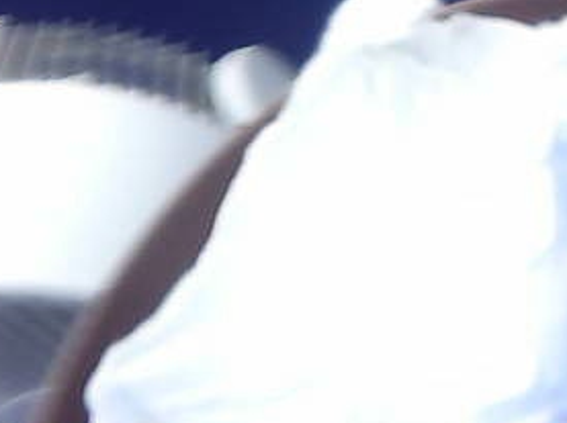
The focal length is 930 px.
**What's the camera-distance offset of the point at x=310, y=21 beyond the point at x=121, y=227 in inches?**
8.4 inches

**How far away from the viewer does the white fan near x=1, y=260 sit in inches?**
14.3 inches

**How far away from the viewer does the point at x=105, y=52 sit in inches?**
16.3 inches

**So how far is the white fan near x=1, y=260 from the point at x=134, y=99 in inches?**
3.3 inches

